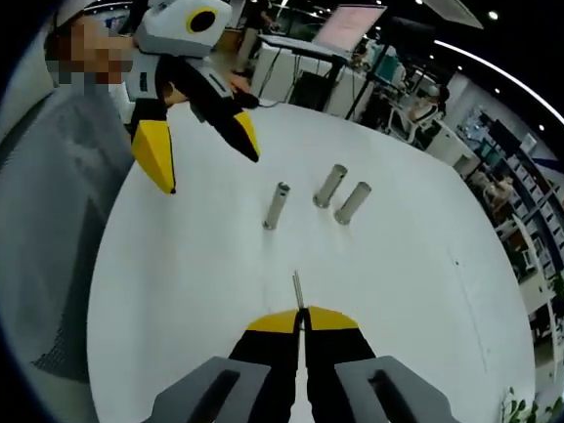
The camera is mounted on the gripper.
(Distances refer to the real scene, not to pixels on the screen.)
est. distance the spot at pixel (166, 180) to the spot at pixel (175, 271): 11.7cm
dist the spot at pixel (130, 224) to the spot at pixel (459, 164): 403.7cm
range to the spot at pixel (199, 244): 20.3cm
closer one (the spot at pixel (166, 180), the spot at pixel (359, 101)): The spot at pixel (166, 180)
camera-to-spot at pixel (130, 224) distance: 18.9cm
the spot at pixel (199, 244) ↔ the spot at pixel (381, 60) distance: 193.2cm
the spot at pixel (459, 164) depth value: 251.3cm
